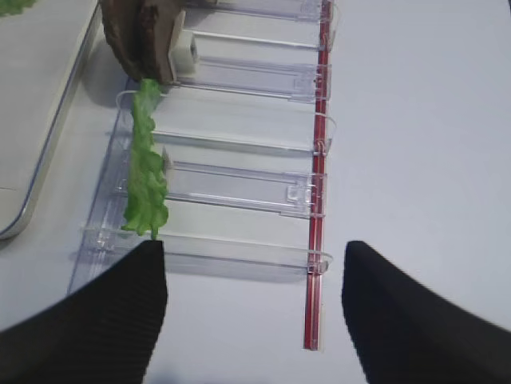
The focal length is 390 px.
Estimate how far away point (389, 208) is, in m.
0.328
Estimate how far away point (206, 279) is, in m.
0.299
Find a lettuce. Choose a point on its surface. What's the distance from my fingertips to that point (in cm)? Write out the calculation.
Where the fingertips would meet: at (256, 260), depth ≈ 12.2 cm
Lettuce: at (146, 212), depth ≈ 25.6 cm
Forward = object depth - fingertip depth = 25.6 - 12.2 = 13.4 cm
Right of the fingertips ≈ -7.2 cm
Down from the fingertips ≈ -0.4 cm
Straight-line distance = sqrt(forward^2 + right^2 + down^2) = sqrt(13.4^2 + (-7.2)^2 + (-0.4)^2) = 15.2 cm
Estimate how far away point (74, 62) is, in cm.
37.3
